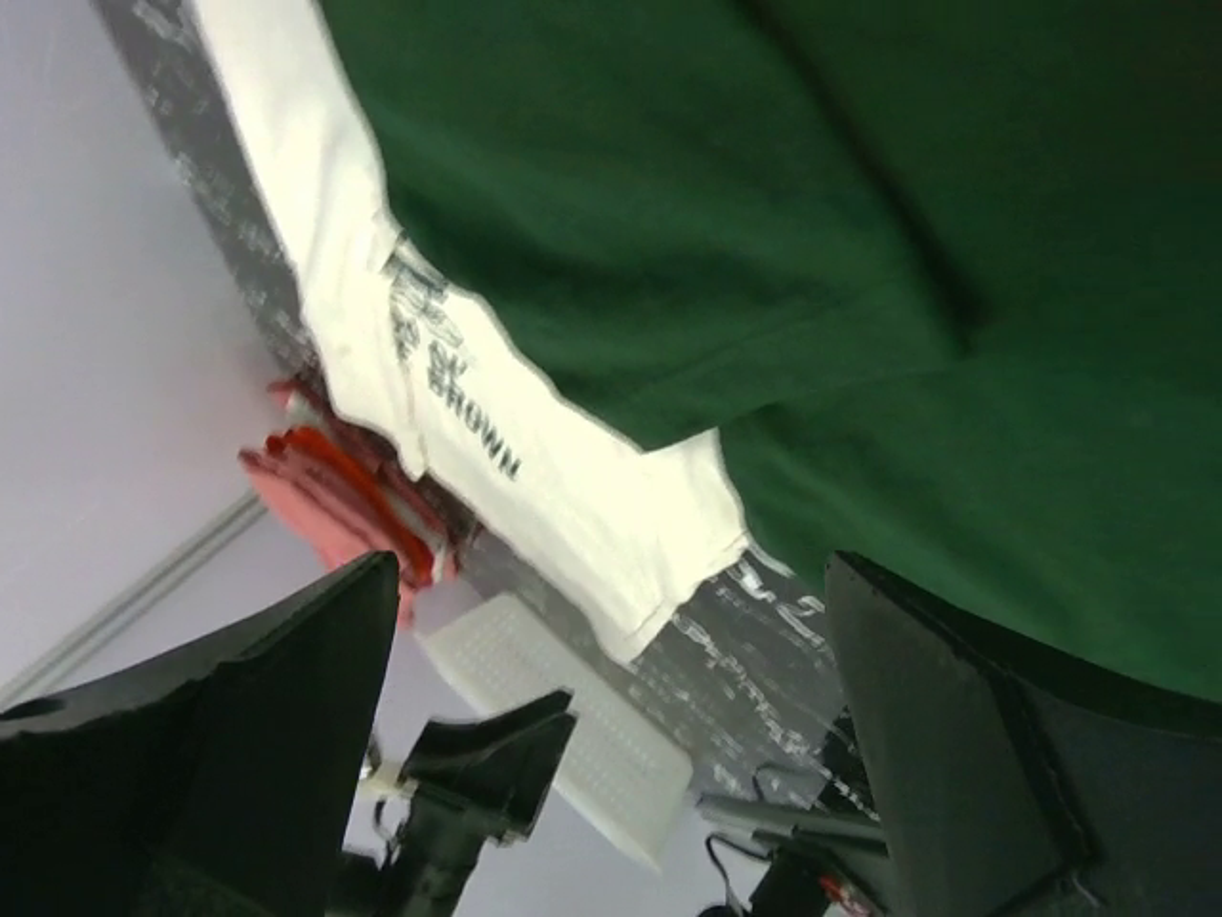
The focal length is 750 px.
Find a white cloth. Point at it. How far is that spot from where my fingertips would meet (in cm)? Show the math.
Where the fingertips would meet: at (609, 564), depth ~ 14.9 cm
White cloth: at (625, 526), depth ~ 42.0 cm
Forward = object depth - fingertip depth = 42.0 - 14.9 = 27.1 cm
Right of the fingertips ~ 0.5 cm
Down from the fingertips ~ 1.4 cm
Straight-line distance = sqrt(forward**2 + right**2 + down**2) = sqrt(27.1**2 + 0.5**2 + 1.4**2) = 27.1 cm
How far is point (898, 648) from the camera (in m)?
0.11
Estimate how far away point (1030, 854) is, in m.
0.08
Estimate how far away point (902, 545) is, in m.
0.26
